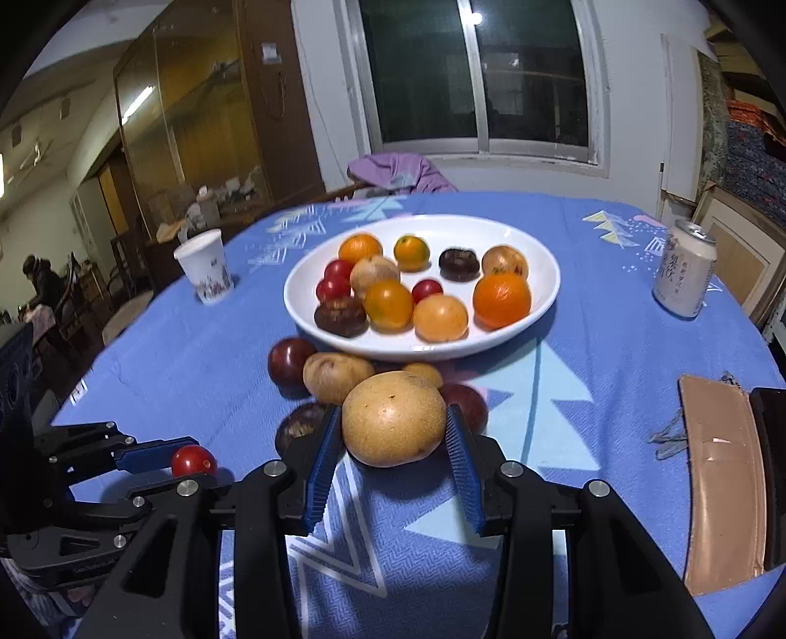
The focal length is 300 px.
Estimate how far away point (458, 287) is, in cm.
28.0
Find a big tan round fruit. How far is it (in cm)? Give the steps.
Location: (394, 413)
Edges: (384, 372), (402, 463)
Apparent size = √((402 - 384)² + (463 - 372)²) = 93 px
Real size ≈ 3.7 cm
Distance = focal length · real size / apparent size = 300 · 3.7 / 93 = 11.9 cm
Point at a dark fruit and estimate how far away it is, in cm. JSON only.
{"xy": [467, 398], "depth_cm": 14.9}
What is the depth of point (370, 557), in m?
0.120
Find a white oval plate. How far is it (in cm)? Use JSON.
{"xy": [443, 231], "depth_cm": 35.5}
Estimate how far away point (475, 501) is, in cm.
7.1
